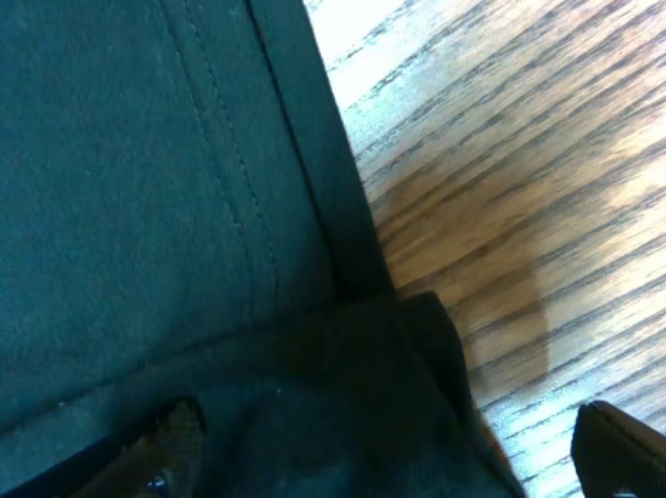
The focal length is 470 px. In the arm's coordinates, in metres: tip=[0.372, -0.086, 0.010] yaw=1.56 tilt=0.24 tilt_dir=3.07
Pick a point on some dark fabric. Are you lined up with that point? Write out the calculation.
Dark fabric: at (330, 394)
Spot straight below the gripper: (384, 386)
Offset right in the picture ~ -0.013 m
Offset up in the picture ~ -0.002 m
Picture right, in the arm's axes = (cos(yaw), sin(yaw)) = (cos(1.56), sin(1.56)) = (0.011, 1.000)
Picture up, in the arm's axes = (-sin(yaw), cos(yaw)) = (-1.000, 0.011)
Move = offset right * picture right + offset up * picture up = -0.013 * (0.011, 1.000) + (-0.002) * (-1.000, 0.011) = (0.002, -0.013) m
Target = tip + move = (0.372, -0.086) + (0.002, -0.013) = (0.374, -0.099) m
Distance to move = sqrt(0.002**2 + (-0.013)**2) = 0.013 m
Lined up (within 0.02 m)? 0.013 < 0.02, so yes
